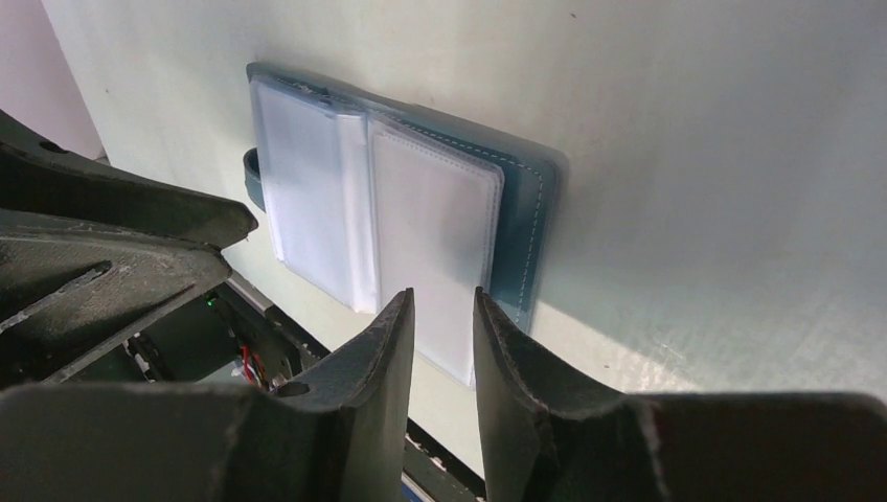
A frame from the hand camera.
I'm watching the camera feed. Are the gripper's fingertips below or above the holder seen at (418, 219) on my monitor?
Below
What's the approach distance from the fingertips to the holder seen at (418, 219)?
Approx. 3.0 centimeters
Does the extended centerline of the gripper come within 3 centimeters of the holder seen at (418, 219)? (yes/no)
Yes
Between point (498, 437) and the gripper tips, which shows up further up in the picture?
The gripper tips
